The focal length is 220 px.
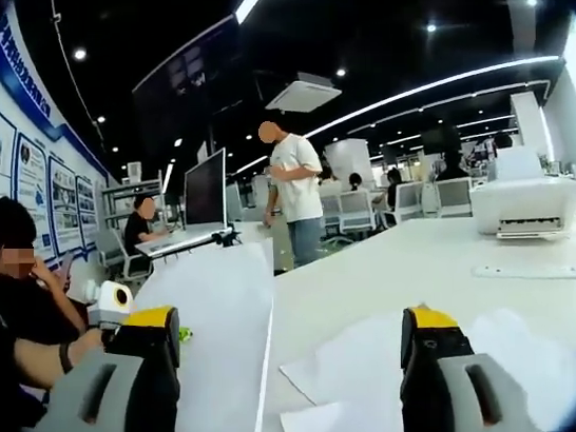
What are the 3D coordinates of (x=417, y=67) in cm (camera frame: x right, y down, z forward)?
(218.9, -249.7, 266.1)

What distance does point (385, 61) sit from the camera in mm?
2611

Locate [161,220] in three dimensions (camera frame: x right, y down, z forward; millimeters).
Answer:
(-2656, 113, 4156)

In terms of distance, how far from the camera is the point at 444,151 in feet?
8.108

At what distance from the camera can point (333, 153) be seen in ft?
17.993

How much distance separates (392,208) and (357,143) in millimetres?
3313

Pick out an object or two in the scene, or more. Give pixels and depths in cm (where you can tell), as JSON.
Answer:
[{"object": "monitor", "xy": [206, 191], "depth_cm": 71.0}, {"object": "table", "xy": [405, 272], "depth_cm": 43.9}, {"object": "white printer", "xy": [526, 205]}]

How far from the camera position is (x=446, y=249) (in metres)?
0.497

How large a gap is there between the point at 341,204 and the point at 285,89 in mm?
1831

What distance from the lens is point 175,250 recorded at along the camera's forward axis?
509mm

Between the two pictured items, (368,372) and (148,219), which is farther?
(148,219)

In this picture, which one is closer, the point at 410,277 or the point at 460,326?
the point at 460,326

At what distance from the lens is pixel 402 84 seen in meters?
3.281

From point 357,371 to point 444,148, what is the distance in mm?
3303

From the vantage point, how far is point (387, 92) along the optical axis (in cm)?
357.0

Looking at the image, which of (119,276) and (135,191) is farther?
(135,191)

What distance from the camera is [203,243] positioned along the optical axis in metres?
0.573

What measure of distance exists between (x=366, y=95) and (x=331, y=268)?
14.110 feet
